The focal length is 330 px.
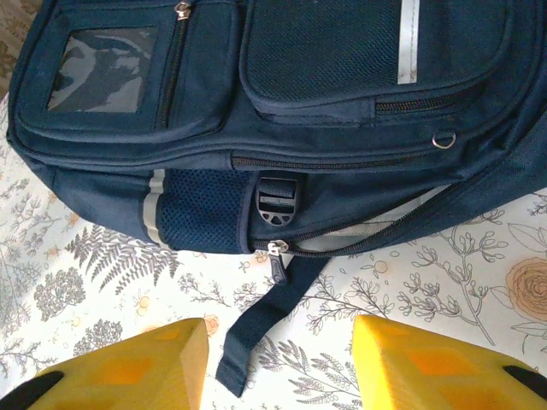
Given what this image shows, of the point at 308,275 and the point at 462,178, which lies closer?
the point at 462,178

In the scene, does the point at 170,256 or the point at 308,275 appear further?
the point at 170,256

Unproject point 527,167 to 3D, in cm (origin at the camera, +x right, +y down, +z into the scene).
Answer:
(15.2, -2.2, 20.0)

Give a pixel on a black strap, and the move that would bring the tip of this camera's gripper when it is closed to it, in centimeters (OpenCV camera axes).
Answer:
(265,329), offset (-0.9, 5.5, 14.9)

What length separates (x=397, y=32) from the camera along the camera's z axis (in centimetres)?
19.0

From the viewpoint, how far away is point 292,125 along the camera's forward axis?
0.707ft

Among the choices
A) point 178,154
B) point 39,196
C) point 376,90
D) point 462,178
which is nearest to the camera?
point 376,90

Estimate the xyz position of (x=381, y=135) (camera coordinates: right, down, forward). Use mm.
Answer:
(63, -42, 200)

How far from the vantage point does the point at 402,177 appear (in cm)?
22.0

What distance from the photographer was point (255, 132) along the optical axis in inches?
8.72

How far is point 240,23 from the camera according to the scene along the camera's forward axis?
9.75 inches

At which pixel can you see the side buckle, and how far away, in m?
[274,203], 0.236 m

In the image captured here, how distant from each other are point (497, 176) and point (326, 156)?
4.21 inches

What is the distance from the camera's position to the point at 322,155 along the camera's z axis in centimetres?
20.9

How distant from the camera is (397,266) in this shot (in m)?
0.239

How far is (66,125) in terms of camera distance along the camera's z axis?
24.5cm

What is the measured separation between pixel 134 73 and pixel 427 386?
0.273 m

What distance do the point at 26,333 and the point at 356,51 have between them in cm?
40.6
